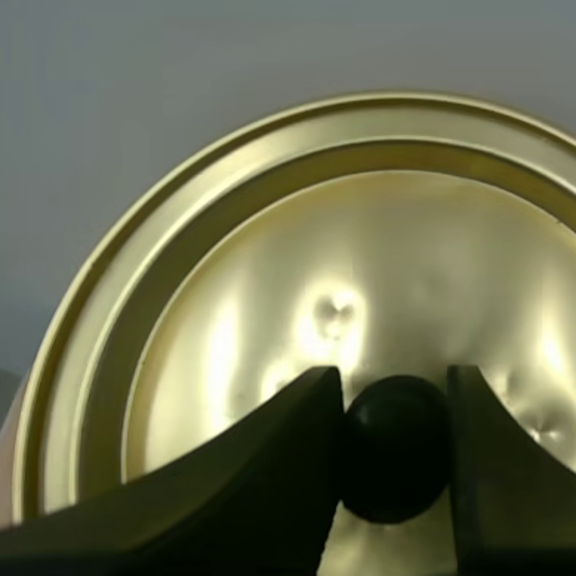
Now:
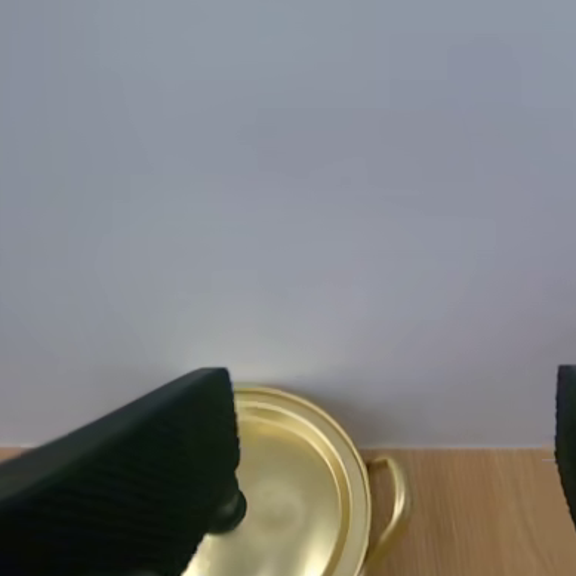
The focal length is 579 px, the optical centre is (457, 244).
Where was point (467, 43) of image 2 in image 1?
out of view
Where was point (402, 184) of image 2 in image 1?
out of view
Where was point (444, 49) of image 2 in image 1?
out of view
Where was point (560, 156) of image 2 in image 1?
out of view
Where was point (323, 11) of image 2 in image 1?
out of view
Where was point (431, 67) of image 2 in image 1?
out of view
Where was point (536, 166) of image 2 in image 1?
out of view
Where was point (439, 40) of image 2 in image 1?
out of view
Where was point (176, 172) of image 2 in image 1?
out of view
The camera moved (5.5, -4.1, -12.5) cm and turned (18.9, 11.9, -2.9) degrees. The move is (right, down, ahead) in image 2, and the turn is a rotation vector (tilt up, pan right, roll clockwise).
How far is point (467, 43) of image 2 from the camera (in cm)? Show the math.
Match in image 1: out of view, so can't triangulate
Depth ≈ 24.1 cm
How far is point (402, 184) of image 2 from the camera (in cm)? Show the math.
Match in image 1: out of view, so can't triangulate
Depth ≈ 28.3 cm
